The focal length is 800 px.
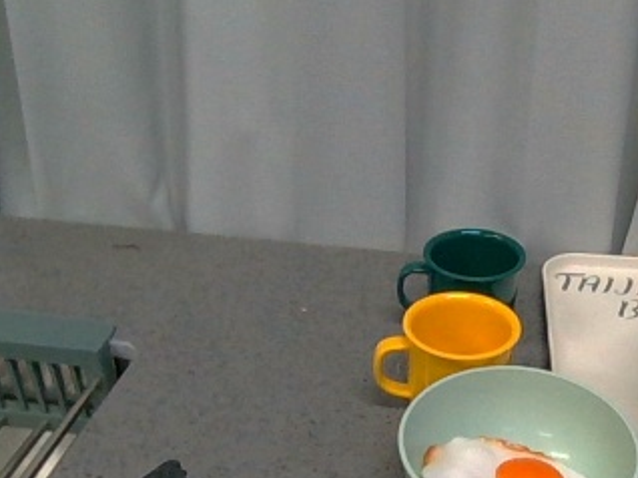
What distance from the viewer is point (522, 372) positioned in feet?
1.558

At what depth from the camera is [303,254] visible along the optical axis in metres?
0.746

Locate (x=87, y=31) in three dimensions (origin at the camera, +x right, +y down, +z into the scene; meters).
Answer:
(-0.182, -0.164, 0.706)

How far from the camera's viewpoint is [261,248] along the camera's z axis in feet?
2.496

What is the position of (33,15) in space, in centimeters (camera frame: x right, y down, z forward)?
(-22.2, -17.3, 70.3)

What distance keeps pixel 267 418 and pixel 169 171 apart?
316 millimetres

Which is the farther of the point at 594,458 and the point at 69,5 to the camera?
the point at 69,5

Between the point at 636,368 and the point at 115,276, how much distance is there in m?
0.441

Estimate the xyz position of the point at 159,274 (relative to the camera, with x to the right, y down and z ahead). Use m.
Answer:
(-0.135, 0.032, 0.723)

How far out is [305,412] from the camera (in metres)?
0.537

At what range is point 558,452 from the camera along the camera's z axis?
0.458 meters

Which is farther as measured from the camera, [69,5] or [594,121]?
[69,5]

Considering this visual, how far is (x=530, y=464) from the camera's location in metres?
0.443

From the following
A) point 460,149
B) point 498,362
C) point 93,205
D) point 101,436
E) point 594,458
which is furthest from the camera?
point 93,205

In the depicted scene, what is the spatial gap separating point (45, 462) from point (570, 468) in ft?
1.133

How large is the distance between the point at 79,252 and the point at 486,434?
1.437ft

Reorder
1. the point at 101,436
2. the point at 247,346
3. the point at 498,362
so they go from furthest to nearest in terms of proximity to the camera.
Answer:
1. the point at 247,346
2. the point at 101,436
3. the point at 498,362

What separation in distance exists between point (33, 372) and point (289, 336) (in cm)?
19.8

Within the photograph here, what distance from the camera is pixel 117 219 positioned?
2.628 ft

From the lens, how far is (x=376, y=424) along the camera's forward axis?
1.714ft

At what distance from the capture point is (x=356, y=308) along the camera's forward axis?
2.160 ft

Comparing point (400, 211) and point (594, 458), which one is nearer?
point (594, 458)

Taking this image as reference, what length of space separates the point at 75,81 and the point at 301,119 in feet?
0.632
